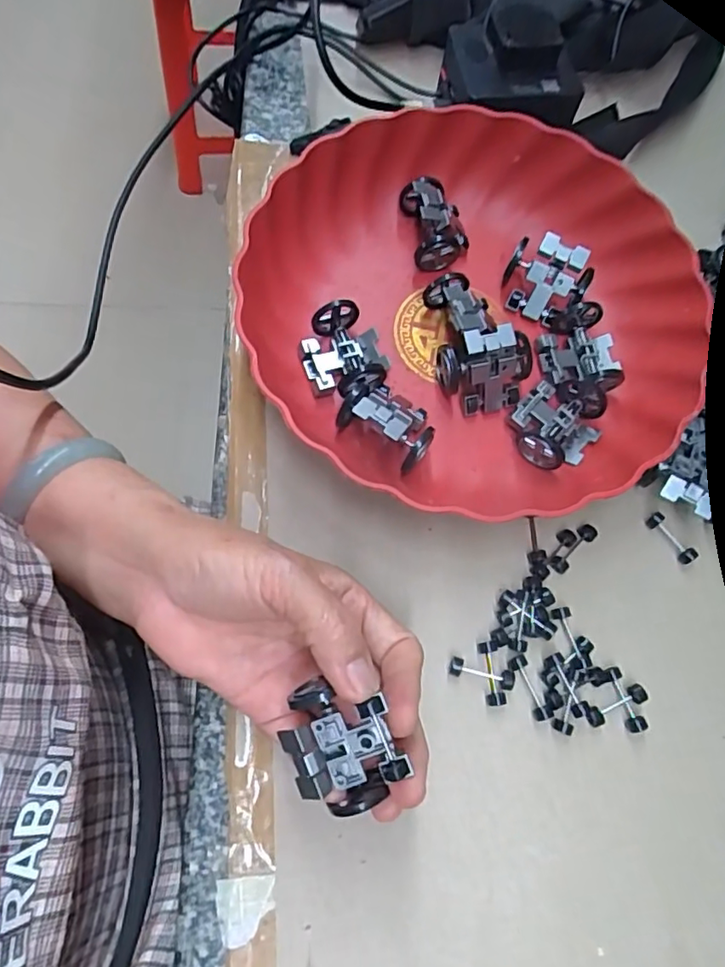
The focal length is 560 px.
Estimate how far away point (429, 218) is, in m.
0.324
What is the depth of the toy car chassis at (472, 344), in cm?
31.6
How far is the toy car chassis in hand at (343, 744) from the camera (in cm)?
22.1
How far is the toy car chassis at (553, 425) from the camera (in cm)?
30.9
